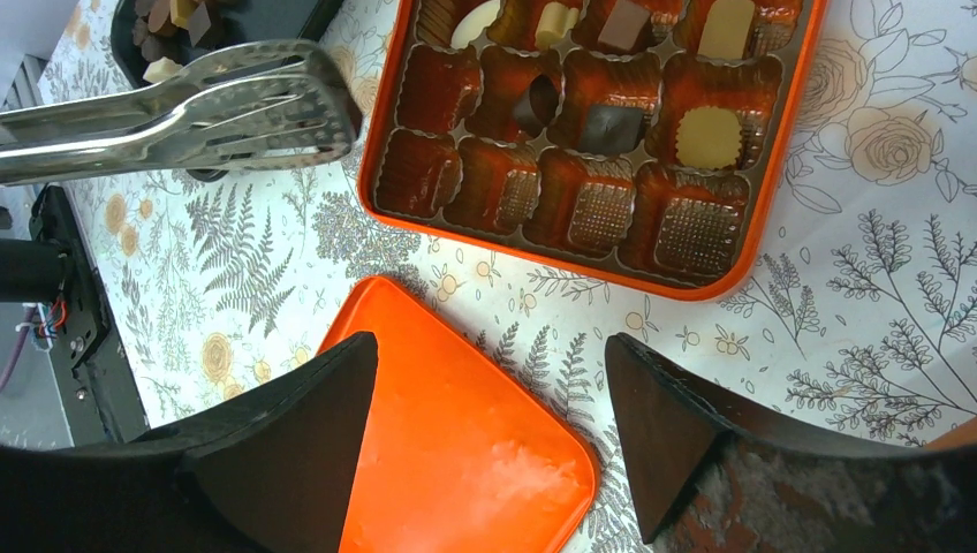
Vector, fingertips to the orange lid, camera axes x right, y down, z forward, inches.
=> (-0.3, 3.6, 4.8)
